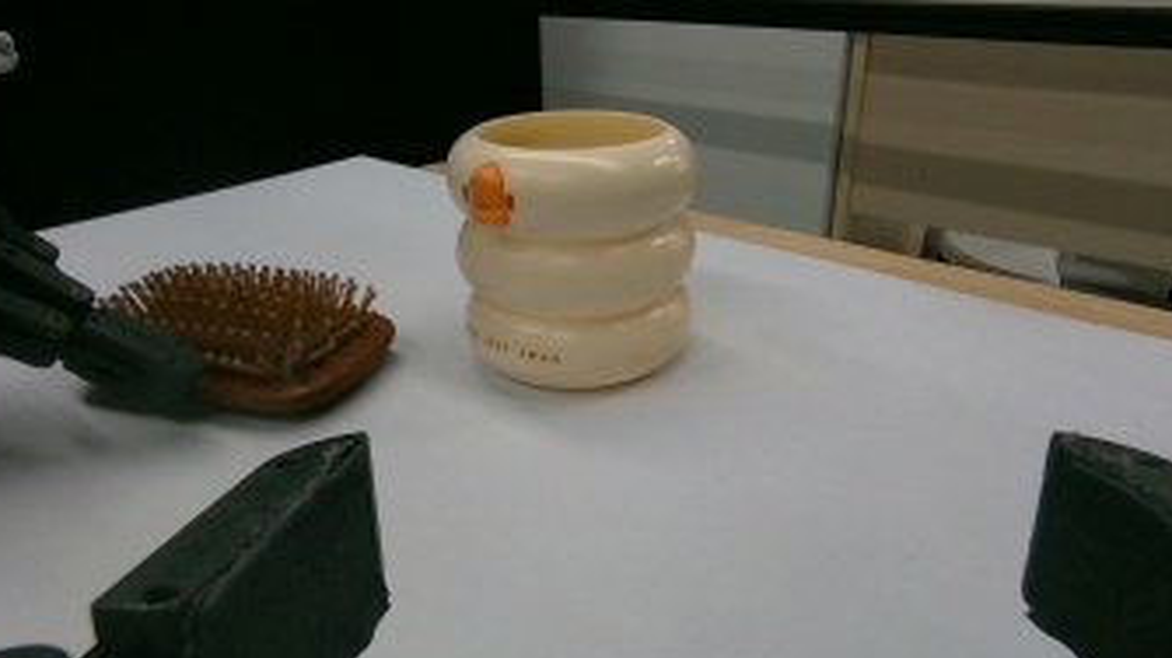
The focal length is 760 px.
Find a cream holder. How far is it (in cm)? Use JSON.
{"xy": [568, 180], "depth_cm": 27.7}
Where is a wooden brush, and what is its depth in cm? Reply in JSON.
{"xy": [285, 327], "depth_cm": 32.2}
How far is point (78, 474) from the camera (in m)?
0.28
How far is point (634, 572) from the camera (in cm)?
23.4
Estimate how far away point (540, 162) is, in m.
0.28
